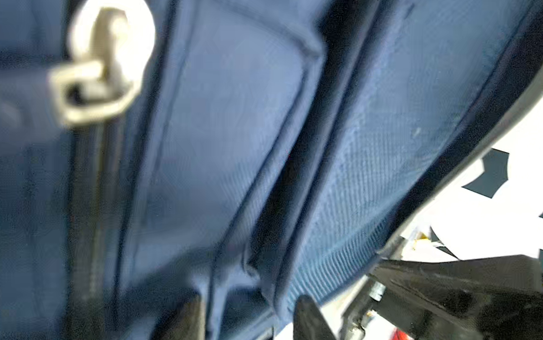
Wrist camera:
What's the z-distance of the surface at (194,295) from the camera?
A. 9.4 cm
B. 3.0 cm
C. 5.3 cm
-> A
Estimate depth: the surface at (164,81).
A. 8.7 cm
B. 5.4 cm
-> B
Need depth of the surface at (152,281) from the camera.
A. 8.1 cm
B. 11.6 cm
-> A
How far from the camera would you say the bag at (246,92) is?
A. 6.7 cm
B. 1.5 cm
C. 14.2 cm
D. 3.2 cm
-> A
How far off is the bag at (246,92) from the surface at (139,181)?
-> 3.0 cm.
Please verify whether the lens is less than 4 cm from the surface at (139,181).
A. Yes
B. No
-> B
